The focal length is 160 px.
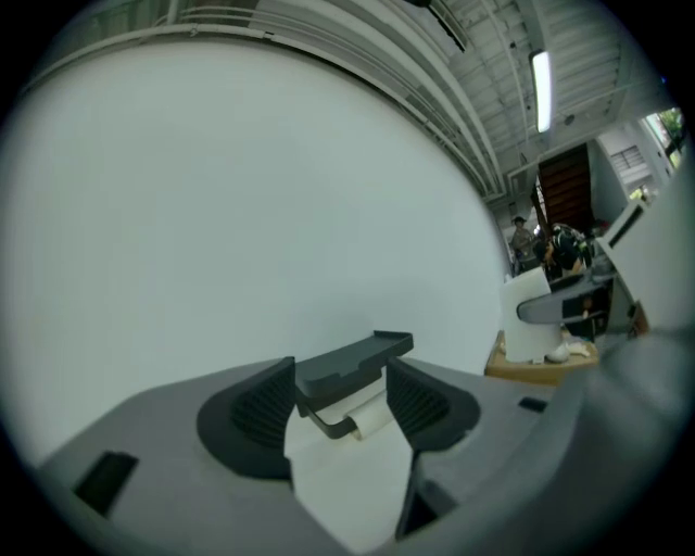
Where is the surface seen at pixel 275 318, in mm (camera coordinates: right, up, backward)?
(-102, -58, -213)

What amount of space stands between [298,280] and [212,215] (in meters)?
0.17

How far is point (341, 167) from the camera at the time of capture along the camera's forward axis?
1.207ft

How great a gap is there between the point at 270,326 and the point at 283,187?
0.24 m

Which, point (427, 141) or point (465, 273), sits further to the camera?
point (427, 141)

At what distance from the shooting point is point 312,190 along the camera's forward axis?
0.30 meters

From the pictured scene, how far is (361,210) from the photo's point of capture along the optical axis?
36.4 centimetres

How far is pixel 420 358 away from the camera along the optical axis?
363mm

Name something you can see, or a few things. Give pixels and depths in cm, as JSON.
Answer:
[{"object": "holder", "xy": [353, 366], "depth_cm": 16.9}]

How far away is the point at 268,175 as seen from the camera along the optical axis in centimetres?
25.6

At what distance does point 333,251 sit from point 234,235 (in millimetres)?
166

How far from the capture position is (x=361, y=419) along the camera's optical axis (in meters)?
0.15

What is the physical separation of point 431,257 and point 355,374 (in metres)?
0.47

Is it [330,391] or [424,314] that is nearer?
[330,391]

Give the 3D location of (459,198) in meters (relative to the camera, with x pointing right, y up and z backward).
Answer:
(0.872, 0.618, -1.061)

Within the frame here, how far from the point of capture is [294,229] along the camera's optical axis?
0.860 ft

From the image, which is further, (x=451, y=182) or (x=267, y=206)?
(x=451, y=182)

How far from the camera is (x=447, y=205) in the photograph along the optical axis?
0.79m
